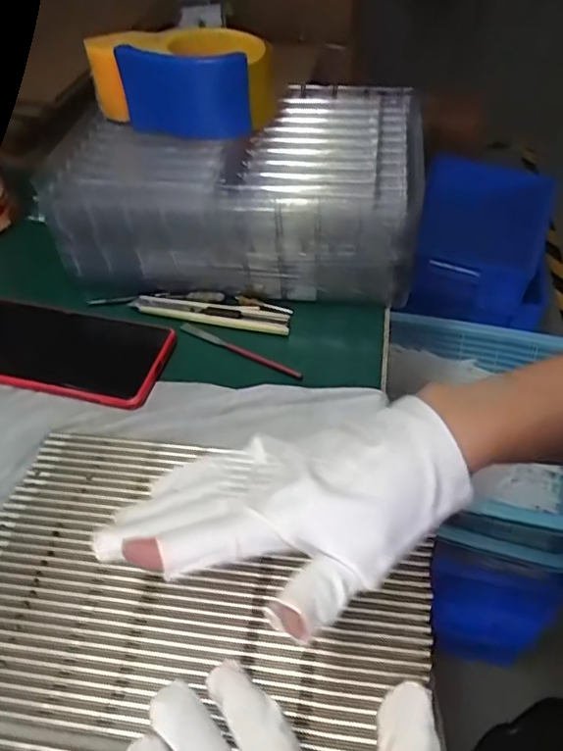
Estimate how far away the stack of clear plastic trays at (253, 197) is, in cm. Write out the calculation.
Edge pixels: (39, 180), (424, 197)
Actual span ≈ 33.0 cm
Span in pixels = √((424 − 39)² + (197 − 180)²) = 385 px
Focal length ≈ 600 px
Distance from the camera = focal length × actual span ÷ span in pixels = 600 × 33.0 ÷ 385 = 51.4 cm
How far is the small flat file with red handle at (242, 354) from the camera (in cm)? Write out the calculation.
Edge pixels: (181, 326), (302, 377)
Actual span ≈ 10.0 cm
Span in pixels = √((302 − 181)² + (377 − 326)²) = 131 px
Distance from the camera = focal length × actual span ÷ span in pixels = 600 × 10.0 ÷ 131 = 45.8 cm
